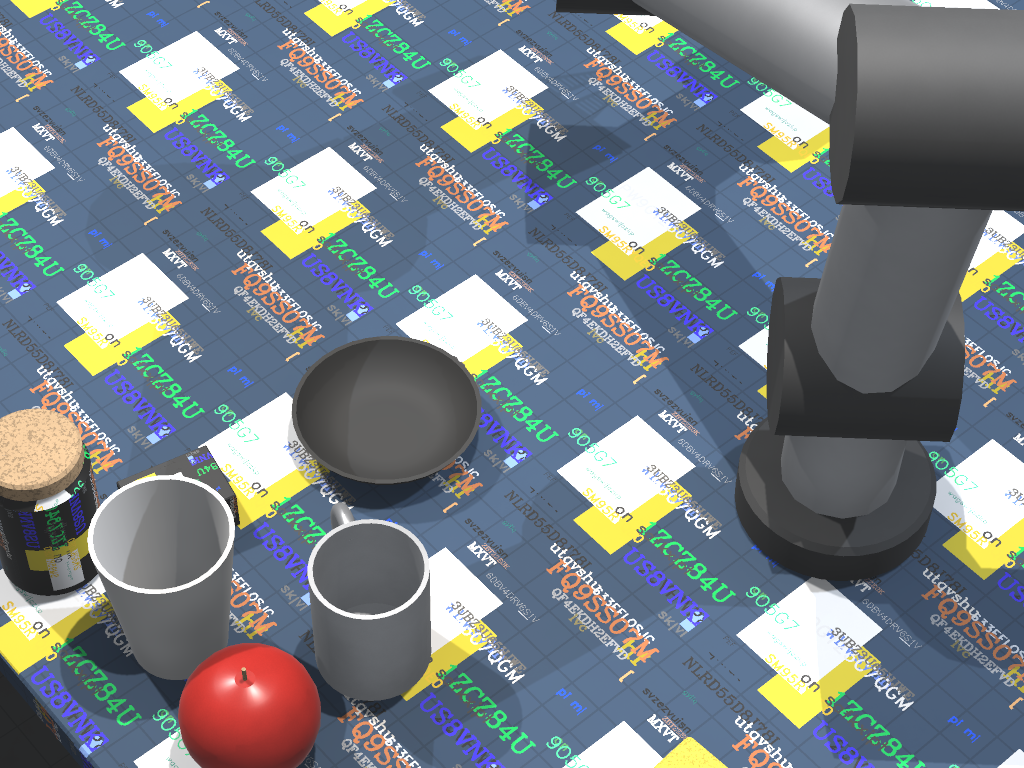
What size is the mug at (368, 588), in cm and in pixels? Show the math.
Physical span: about 11.1 cm
Endpoints: (367, 519), (371, 700)
Span in the image = sqrt((371 - 367)^2 + (700 - 519)^2) = 181 px
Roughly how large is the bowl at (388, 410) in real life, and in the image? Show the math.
Physical span: about 12.4 cm
Endpoints: (292, 410), (481, 410)
Span in the image = 481 - 292 = 189 px
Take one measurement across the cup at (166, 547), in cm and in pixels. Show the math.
Physical span: about 11.6 cm
Endpoints: (137, 480), (213, 653)
Span in the image = sqrt((213 - 137)^2 + (653 - 480)^2) = 189 px
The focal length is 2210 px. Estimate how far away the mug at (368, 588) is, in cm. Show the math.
Distance from the camera = focal length * physical span / span in the image = 2210 * 11.1 / 181 = 135.5 cm
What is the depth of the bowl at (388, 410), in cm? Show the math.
Distance from the camera = focal length * physical span / span in the image = 2210 * 12.4 / 189 = 145.0 cm
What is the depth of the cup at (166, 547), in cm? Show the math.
Distance from the camera = focal length * physical span / span in the image = 2210 * 11.6 / 189 = 135.6 cm
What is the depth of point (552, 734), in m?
1.326
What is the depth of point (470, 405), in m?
1.461
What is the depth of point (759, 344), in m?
1.526
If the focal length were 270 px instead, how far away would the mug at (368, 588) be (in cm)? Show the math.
Distance from the camera = focal length * physical span / span in the image = 270 * 11.1 / 181 = 16.6 cm
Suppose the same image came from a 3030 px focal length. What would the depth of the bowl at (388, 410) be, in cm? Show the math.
Distance from the camera = focal length * physical span / span in the image = 3030 * 12.4 / 189 = 198.8 cm
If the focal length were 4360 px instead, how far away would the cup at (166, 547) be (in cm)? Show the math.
Distance from the camera = focal length * physical span / span in the image = 4360 * 11.6 / 189 = 267.6 cm
